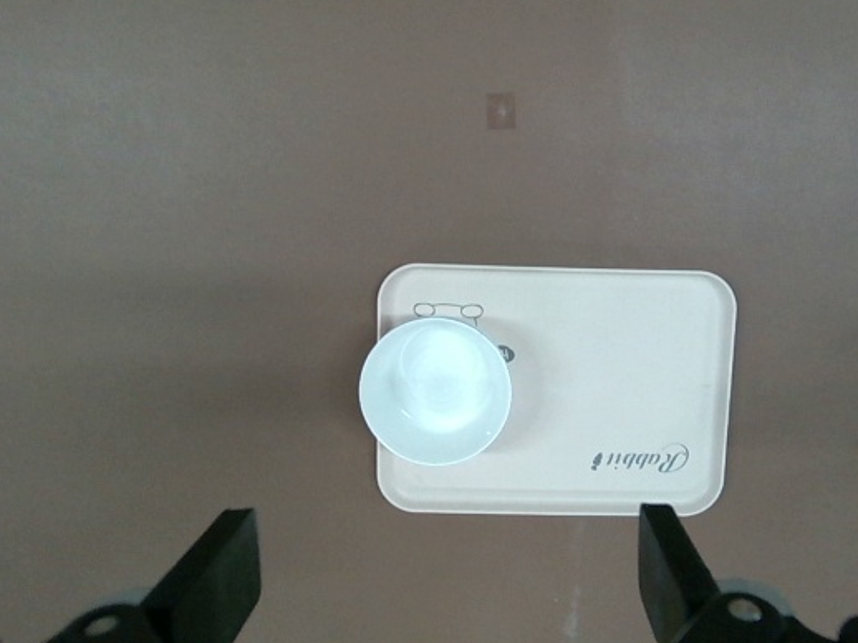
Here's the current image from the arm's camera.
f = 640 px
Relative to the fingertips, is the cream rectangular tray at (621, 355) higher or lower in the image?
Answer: higher
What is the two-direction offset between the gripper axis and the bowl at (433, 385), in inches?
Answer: left: 1.6 inches; down: 2.5 inches
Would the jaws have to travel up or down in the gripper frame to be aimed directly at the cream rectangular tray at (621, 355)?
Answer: down
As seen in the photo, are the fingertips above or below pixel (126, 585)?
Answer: above
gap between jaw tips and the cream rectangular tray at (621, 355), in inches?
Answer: 16.3 inches
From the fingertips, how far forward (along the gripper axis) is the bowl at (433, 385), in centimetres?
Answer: 37.5 centimetres
